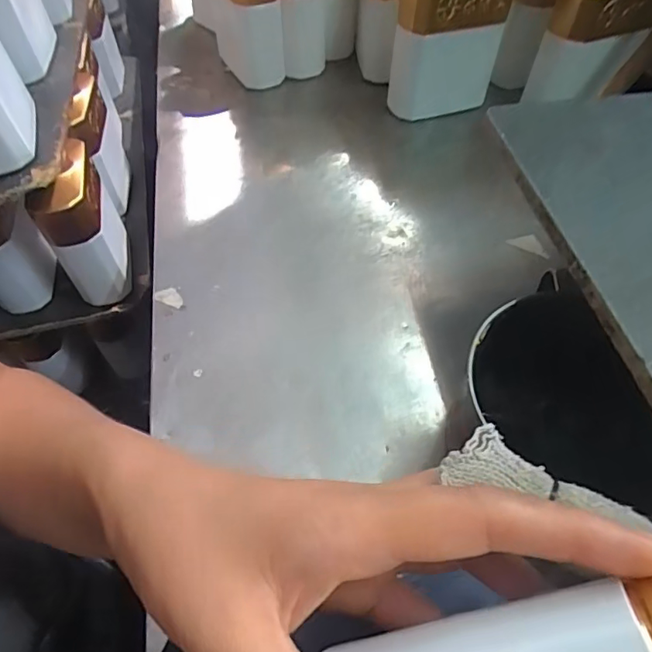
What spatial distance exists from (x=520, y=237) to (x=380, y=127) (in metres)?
0.226

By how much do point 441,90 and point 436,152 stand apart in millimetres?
92

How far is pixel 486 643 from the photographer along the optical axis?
13.0cm

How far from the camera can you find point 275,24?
495 millimetres

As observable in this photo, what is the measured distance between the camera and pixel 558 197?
1.006 feet

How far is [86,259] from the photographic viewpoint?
51.0 cm

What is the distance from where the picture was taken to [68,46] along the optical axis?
1.714 ft

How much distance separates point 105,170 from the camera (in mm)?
577

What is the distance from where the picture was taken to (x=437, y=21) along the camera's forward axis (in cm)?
45.6

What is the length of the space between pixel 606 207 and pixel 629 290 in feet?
0.213

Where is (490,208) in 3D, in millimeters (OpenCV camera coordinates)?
(149, -106, 463)

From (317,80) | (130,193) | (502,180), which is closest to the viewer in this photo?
(502,180)

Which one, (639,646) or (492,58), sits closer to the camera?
(639,646)

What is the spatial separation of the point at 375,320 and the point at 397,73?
279 mm

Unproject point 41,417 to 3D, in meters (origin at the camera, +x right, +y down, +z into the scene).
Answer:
(-0.141, 0.045, 0.252)

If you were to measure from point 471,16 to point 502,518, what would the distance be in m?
0.469

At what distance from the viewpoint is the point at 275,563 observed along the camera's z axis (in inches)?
5.73

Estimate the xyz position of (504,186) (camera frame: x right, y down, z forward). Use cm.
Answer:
(16.4, -12.8, 46.9)

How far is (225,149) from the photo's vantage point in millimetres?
537

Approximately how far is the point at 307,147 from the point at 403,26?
5.75 inches

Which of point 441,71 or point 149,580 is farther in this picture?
point 441,71

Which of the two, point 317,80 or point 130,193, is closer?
point 317,80

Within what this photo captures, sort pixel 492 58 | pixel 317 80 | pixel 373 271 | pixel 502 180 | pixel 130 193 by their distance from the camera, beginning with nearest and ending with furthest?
pixel 373 271, pixel 502 180, pixel 492 58, pixel 317 80, pixel 130 193
